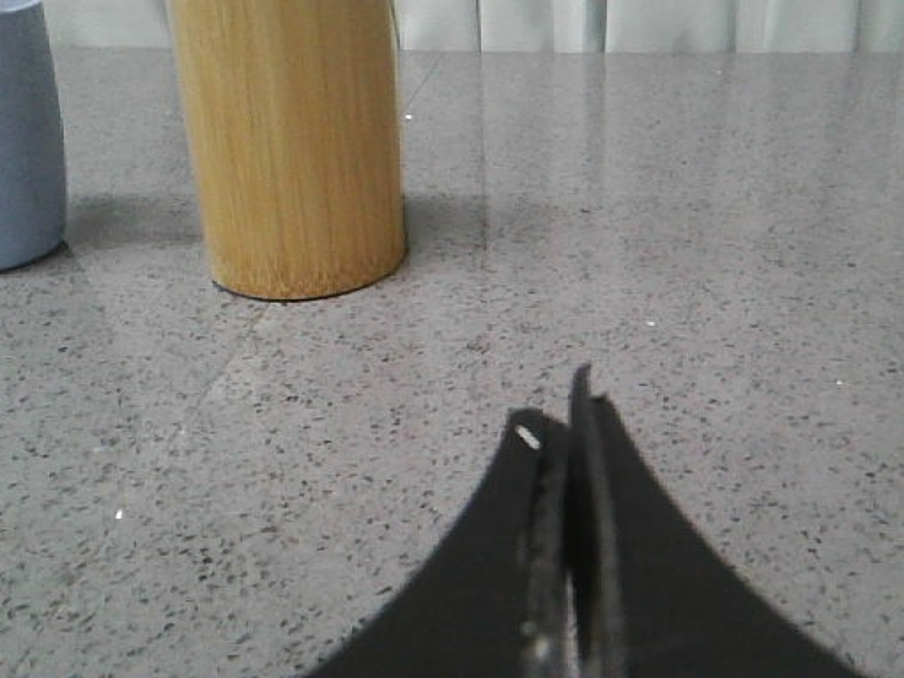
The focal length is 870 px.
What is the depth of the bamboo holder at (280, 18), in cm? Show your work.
True span ≈ 7.7 cm
Edges: (187, 124), (395, 107)
Span in the image = √((395 - 187)² + (124 - 107)²) = 209 px
Depth = focal length × true span / span in the image = 870 × 7.7 / 209 = 32.1 cm
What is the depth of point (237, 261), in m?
0.340
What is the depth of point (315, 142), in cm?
32.1
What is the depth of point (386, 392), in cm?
28.7
